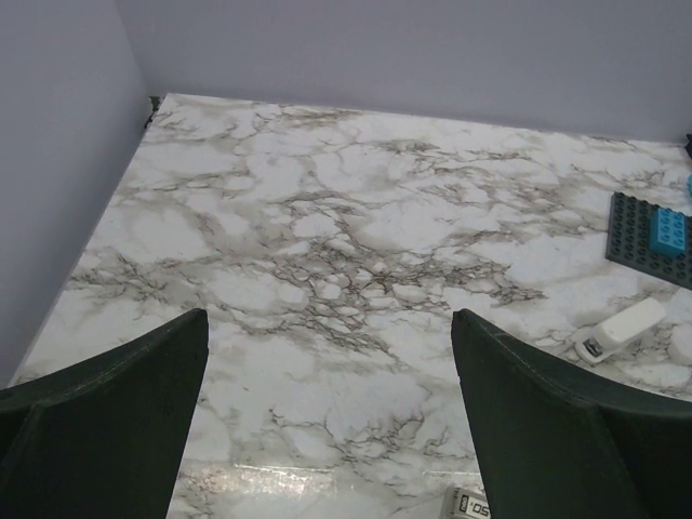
### How far off is point (606,324) from point (467,288) in centimetres? Round it.
about 15 centimetres

### Estimate how far from the lens point (141,460) is. I need it in centimetres. Round it.
about 10 centimetres

### How much distance separates the camera from point (364,62) in centimetres? Round it.
about 63 centimetres

